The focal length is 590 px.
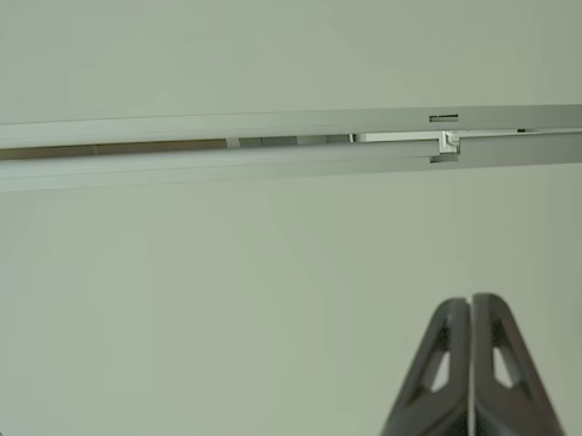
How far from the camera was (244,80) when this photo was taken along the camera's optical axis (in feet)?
2.45

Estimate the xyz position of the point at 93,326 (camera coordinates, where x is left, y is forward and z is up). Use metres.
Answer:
(0.285, 0.974, -0.165)

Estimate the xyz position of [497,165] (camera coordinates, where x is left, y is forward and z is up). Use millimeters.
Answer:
(-259, 723, 69)

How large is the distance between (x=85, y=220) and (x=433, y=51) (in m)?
0.51

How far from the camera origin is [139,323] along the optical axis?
3.136ft

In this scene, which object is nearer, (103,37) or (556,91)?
(556,91)

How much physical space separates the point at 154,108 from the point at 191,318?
0.32 m

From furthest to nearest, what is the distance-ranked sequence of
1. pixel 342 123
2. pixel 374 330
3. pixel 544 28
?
1. pixel 374 330
2. pixel 342 123
3. pixel 544 28

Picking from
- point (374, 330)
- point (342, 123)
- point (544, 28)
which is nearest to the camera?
point (544, 28)

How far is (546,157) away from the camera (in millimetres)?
705

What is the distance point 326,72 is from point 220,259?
309 millimetres

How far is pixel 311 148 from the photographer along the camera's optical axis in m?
0.77

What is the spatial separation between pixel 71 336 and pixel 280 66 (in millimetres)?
543

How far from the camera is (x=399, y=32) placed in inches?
26.74

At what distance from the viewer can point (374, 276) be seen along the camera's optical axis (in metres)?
0.84

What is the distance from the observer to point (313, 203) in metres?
0.80

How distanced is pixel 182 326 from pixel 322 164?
0.35 metres

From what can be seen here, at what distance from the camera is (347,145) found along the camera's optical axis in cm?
75.9

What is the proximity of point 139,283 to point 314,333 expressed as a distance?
0.26 meters

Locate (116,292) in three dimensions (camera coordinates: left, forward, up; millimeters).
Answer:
(241, 933, -109)

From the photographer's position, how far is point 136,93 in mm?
784

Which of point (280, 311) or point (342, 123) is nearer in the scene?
point (342, 123)

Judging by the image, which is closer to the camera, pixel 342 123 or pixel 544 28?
pixel 544 28
